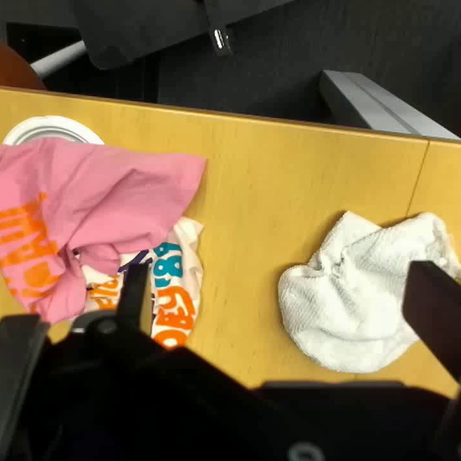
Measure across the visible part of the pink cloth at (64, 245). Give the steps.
Physical size ~ 26.1 cm
Endpoints: (56, 322), (77, 143)
Size in pixels = sqrt((77 - 56)**2 + (322 - 143)**2) = 180 px
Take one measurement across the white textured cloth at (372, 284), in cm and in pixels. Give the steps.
Physical size ~ 24.5 cm
Endpoints: (299, 348), (443, 222)
Size in pixels = sqrt((443 - 299)**2 + (348 - 222)**2) = 191 px
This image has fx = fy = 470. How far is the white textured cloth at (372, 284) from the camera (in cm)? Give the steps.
Depth = focal length * physical size / size in pixels = 470 * 24.5 / 191 = 60.3 cm
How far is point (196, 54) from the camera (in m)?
1.468
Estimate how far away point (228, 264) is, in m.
0.663
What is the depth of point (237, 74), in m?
1.477
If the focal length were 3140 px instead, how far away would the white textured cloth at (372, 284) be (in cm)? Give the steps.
Depth = focal length * physical size / size in pixels = 3140 * 24.5 / 191 = 402.8 cm
